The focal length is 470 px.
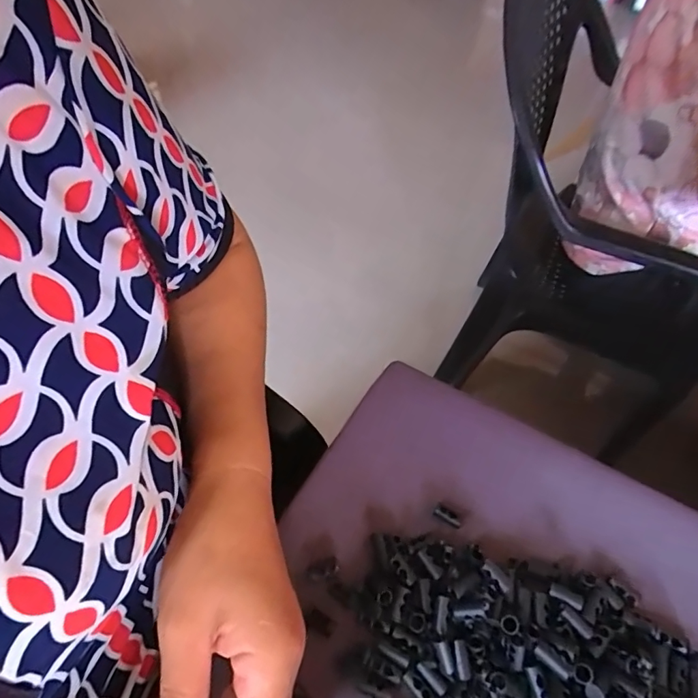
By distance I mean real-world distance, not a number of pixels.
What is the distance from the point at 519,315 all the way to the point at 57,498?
75.5cm

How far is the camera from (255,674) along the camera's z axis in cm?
19.4

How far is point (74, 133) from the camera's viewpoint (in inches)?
7.00

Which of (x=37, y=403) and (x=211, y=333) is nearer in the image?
(x=37, y=403)

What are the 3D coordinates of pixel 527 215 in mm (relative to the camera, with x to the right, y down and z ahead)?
(243, -183, 637)

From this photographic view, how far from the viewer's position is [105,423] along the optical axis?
0.19m

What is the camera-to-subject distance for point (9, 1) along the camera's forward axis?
152 mm

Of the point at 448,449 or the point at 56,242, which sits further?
the point at 448,449

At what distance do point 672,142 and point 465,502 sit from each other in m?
0.48

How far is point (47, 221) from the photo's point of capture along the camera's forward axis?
170mm

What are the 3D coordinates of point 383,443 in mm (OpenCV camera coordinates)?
(24, 66, 329)

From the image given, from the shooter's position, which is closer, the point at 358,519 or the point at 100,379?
the point at 100,379

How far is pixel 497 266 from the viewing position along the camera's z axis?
771mm

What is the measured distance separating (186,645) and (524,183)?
58.1 cm

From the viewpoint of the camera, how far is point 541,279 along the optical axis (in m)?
0.72

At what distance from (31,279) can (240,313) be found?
0.524 feet

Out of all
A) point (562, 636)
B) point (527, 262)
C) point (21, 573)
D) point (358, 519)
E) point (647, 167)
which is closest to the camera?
point (21, 573)

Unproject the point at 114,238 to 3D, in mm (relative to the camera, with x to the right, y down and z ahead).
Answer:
(-94, -44, 188)

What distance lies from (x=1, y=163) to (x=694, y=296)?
2.287ft

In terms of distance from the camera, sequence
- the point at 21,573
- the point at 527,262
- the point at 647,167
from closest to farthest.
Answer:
the point at 21,573, the point at 647,167, the point at 527,262

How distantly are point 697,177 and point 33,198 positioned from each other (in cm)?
61.0

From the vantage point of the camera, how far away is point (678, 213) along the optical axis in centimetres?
56.2

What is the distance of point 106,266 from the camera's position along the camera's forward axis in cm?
18.5
